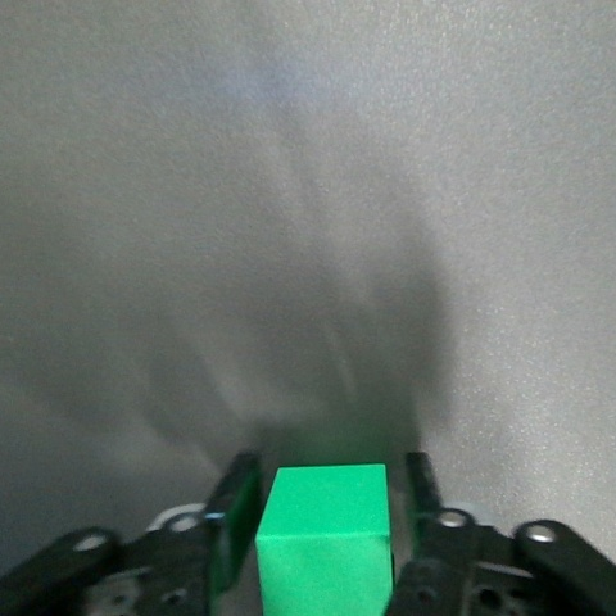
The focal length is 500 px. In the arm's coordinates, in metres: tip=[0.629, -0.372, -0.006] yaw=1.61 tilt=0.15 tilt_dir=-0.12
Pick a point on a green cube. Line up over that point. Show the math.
Green cube: at (326, 533)
Spot straight below the gripper: (332, 501)
Gap right in the image ≈ 0.003 m
Gap up in the image ≈ 0.020 m (as if seen from straight overhead; perspective puts the point's pixel below the landing spot)
Image right, in the arm's axes = (cos(yaw), sin(yaw)) = (cos(1.61), sin(1.61)) = (-0.039, 0.999)
Image up, in the arm's axes = (-sin(yaw), cos(yaw)) = (-0.999, -0.039)
Move = gap right * image right + gap up * image up = 0.003 * (-0.039, 0.999) + 0.020 * (-0.999, -0.039) = (-0.020, 0.002) m
Goal = tip + move = (0.629, -0.372) + (-0.020, 0.002) = (0.609, -0.370) m
Length of the move = sqrt((-0.020)^2 + 0.002^2) = 0.02010 m
Already lined up (within 0.02 m)? 0.02010 >= 0.02, so no
